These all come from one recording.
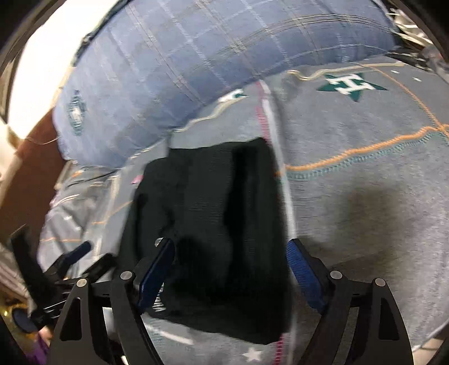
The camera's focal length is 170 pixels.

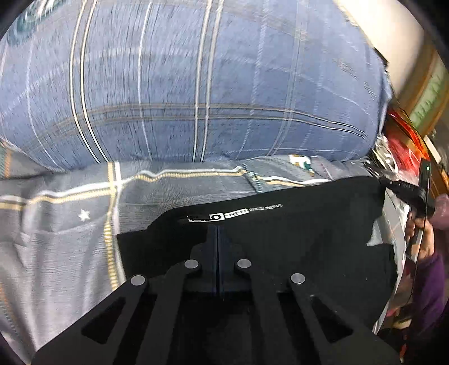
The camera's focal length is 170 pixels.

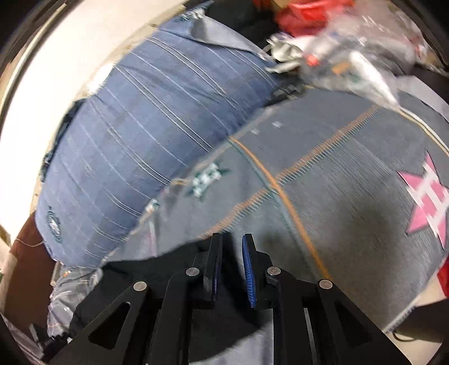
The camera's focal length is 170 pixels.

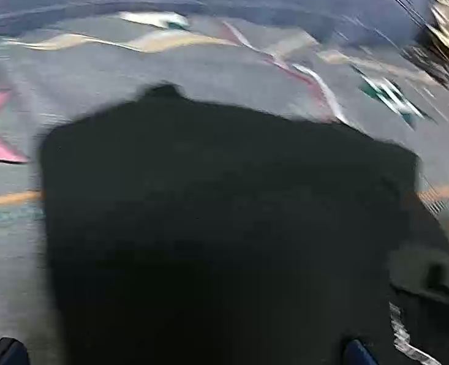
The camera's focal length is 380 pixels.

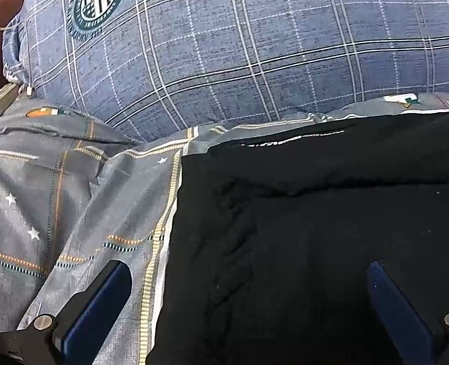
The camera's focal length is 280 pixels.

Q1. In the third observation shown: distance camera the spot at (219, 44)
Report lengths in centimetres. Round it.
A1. 36 centimetres

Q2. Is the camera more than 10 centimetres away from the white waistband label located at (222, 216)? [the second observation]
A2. Yes

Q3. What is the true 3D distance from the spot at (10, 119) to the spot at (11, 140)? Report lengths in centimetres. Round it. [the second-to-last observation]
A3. 2 centimetres

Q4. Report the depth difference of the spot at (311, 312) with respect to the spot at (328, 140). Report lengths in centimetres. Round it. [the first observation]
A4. -6 centimetres

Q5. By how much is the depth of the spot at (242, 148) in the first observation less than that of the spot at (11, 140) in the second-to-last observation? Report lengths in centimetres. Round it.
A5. 4 centimetres

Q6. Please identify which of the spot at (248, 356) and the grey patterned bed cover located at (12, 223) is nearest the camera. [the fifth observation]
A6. The spot at (248, 356)

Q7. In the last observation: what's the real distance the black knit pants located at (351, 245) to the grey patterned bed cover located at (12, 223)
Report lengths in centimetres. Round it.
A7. 37 centimetres

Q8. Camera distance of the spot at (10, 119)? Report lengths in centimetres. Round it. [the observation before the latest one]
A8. 19 centimetres

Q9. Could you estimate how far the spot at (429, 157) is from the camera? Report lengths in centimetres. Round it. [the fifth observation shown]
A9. 22 centimetres

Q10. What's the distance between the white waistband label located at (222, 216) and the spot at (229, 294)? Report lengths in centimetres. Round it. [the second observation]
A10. 13 centimetres

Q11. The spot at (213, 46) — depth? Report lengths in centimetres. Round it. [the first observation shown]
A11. 28 centimetres

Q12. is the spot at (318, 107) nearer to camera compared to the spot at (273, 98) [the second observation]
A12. No

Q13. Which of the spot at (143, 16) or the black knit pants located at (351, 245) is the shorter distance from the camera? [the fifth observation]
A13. The black knit pants located at (351, 245)

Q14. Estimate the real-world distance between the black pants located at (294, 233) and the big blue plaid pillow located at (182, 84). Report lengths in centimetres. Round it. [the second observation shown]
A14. 23 centimetres

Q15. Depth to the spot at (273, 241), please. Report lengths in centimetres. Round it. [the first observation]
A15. 12 centimetres

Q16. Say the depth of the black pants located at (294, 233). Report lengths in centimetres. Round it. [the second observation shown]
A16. 19 centimetres

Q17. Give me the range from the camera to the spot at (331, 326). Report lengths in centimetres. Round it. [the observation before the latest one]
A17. 12 centimetres

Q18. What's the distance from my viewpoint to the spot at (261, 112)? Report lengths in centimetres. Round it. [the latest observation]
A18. 45 centimetres

